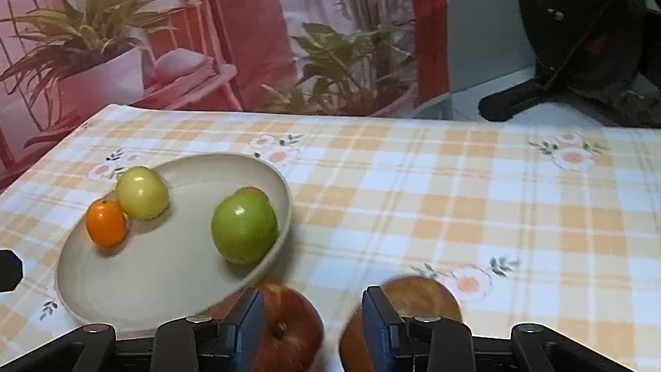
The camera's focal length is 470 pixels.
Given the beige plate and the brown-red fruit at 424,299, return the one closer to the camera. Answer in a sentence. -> Of the brown-red fruit at 424,299 and the beige plate, the one nearer the lens is the brown-red fruit.
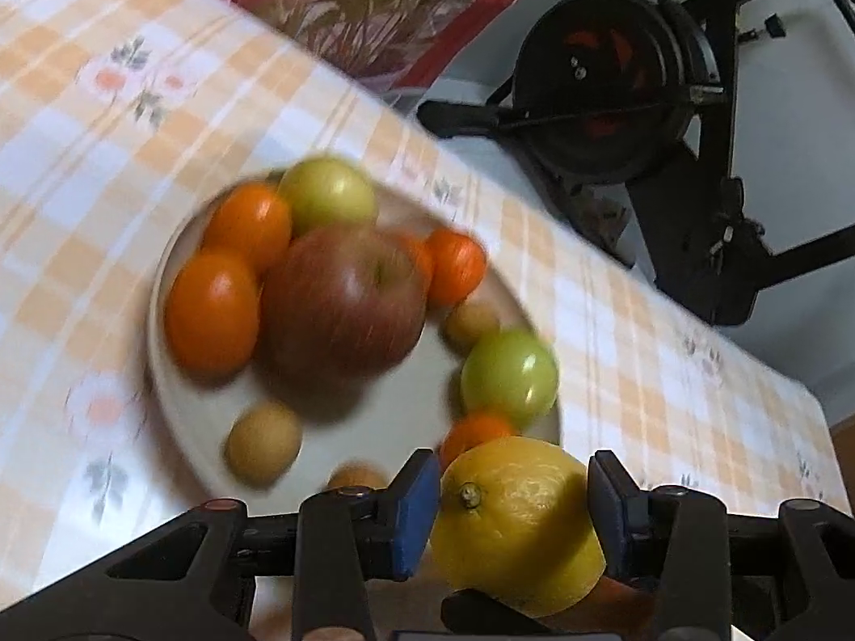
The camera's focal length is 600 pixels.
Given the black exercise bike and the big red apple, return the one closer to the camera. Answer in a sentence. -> Of the big red apple and the black exercise bike, the one nearer the lens is the big red apple.
